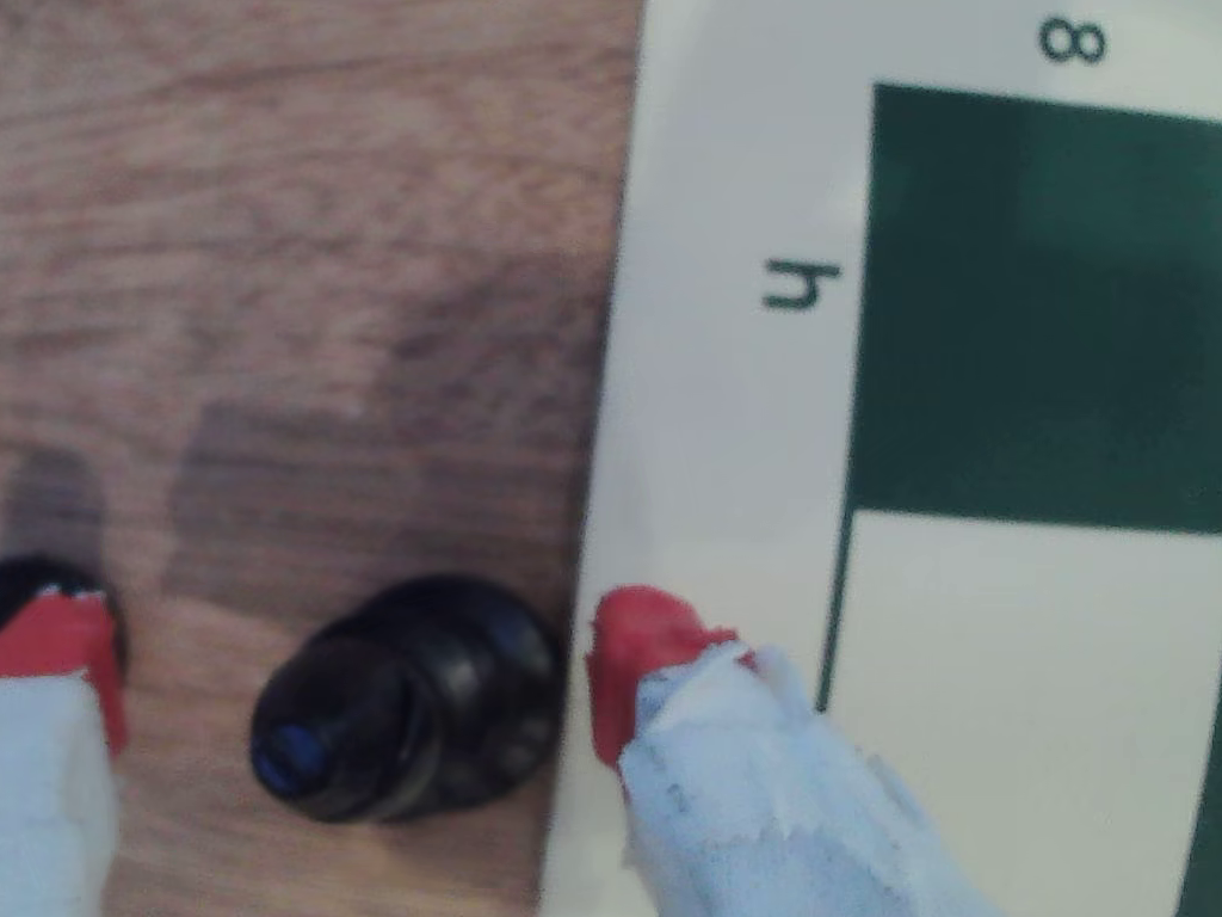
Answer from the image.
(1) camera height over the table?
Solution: 12.7 cm
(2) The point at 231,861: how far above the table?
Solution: 0.0 cm
